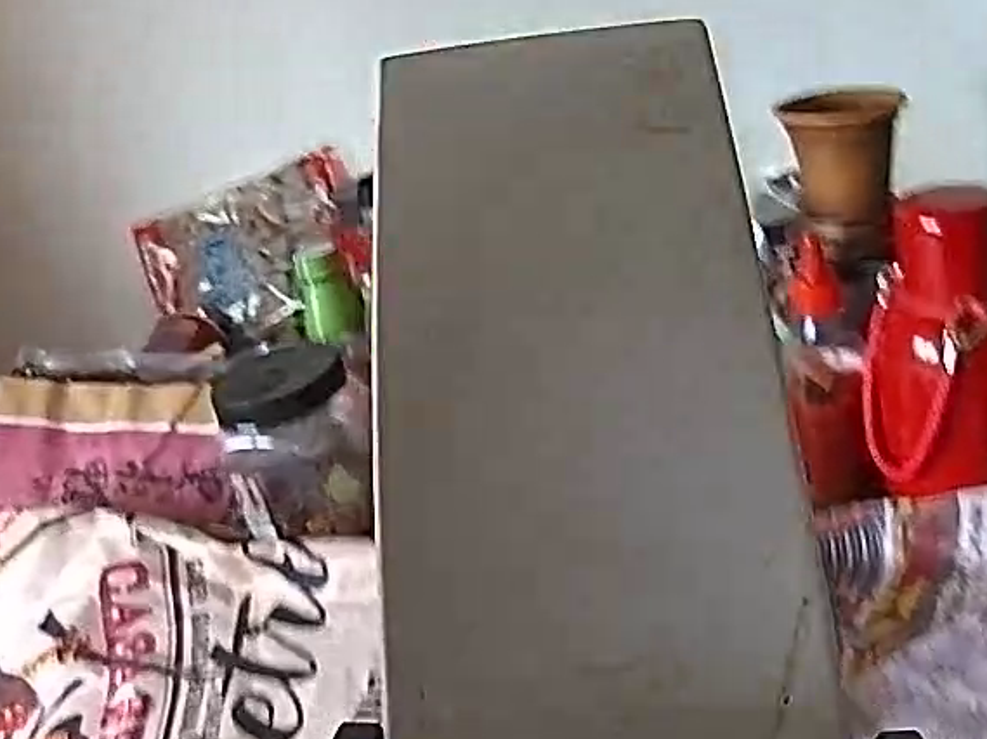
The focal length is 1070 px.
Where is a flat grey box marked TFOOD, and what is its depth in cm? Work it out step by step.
Location: (614, 627)
Edges: (386, 660), (827, 612)
Size in pixels = sqrt((827 - 386)^2 + (660 - 612)^2) = 444 px
Actual size: about 4.7 cm
Depth = focal length * actual size / size in pixels = 1070 * 4.7 / 444 = 11.3 cm
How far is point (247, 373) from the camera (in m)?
0.665
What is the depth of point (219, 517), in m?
0.724
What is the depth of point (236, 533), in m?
0.693
